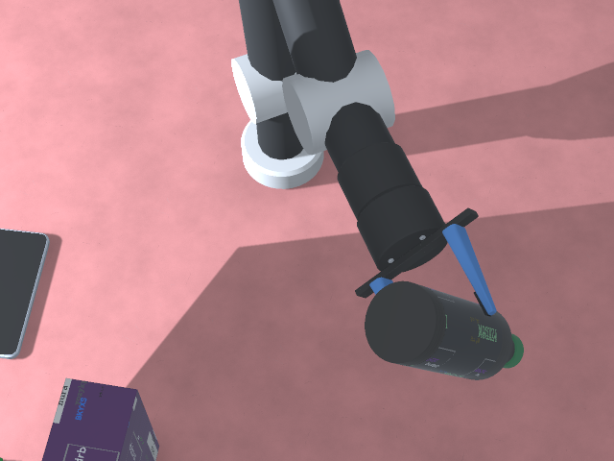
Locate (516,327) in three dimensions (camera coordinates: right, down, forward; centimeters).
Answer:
(22.7, 10.4, 128.0)

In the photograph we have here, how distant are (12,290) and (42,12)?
1.296 ft

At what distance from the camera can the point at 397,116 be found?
141.5cm

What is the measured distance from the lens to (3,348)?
1270 millimetres

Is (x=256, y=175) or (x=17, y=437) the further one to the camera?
(x=256, y=175)

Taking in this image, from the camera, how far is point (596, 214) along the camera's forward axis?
134.6cm

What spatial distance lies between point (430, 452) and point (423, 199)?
13.76 inches

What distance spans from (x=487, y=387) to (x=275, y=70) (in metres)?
0.398

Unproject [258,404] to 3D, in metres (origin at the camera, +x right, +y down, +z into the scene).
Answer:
(-0.051, 0.183, 1.242)

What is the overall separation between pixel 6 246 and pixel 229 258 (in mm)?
252

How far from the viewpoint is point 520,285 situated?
51.34 inches

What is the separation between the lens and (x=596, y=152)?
4.547 feet

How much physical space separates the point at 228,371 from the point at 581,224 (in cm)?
43.2

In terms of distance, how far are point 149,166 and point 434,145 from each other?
336 millimetres

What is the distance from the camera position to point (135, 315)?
4.248 feet

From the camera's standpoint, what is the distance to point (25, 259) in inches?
52.02

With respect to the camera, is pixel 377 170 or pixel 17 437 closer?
pixel 377 170

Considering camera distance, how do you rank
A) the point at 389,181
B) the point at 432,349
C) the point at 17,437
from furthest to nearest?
the point at 17,437 > the point at 389,181 > the point at 432,349

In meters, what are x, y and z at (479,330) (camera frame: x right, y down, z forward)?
(0.132, 0.077, 0.907)

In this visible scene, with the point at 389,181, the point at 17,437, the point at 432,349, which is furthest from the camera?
the point at 17,437

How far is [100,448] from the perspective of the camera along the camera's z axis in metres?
1.055

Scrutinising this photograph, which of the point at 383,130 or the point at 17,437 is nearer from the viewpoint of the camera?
the point at 383,130

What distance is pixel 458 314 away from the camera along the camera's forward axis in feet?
2.901
